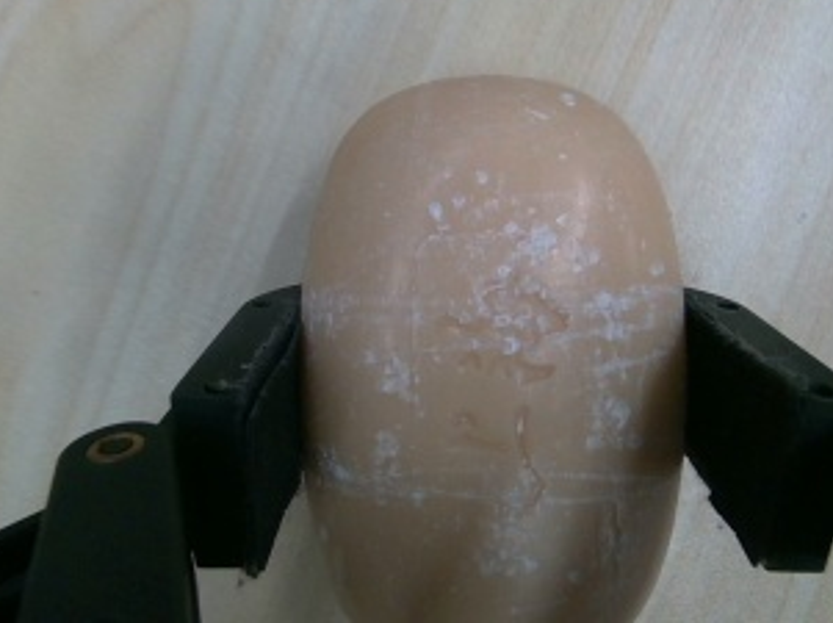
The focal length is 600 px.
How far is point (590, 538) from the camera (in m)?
0.075
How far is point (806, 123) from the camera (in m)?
0.114
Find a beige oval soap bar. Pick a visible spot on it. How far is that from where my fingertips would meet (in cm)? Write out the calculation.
Where the fingertips would meet: at (489, 325), depth ≈ 11.2 cm
Beige oval soap bar: at (493, 289), depth ≈ 7.3 cm
Forward = object depth - fingertip depth = 7.3 - 11.2 = -3.9 cm
Right of the fingertips ≈ -0.3 cm
Down from the fingertips ≈ -0.7 cm
Total distance = sqrt(forward^2 + right^2 + down^2) = sqrt((-3.9)^2 + (-0.3)^2 + (-0.7)^2) = 4.0 cm
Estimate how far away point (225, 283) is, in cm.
11.5
